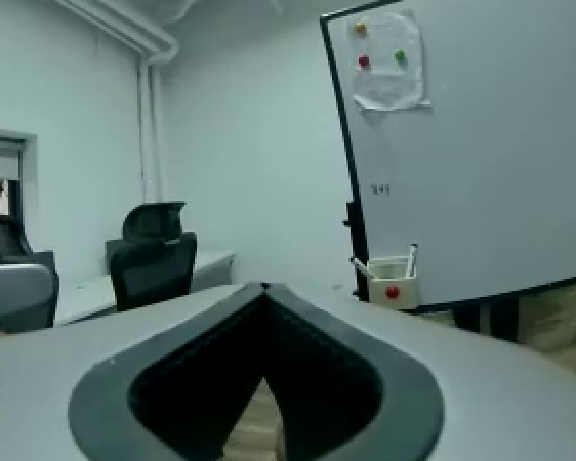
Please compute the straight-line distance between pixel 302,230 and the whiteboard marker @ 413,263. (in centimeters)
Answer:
203.3
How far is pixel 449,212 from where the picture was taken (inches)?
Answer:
31.0
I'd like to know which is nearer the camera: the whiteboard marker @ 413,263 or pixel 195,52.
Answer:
whiteboard marker @ 413,263
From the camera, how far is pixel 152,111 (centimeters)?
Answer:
280.1
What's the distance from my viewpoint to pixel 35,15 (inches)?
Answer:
59.8
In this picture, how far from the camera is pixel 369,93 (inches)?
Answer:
31.1
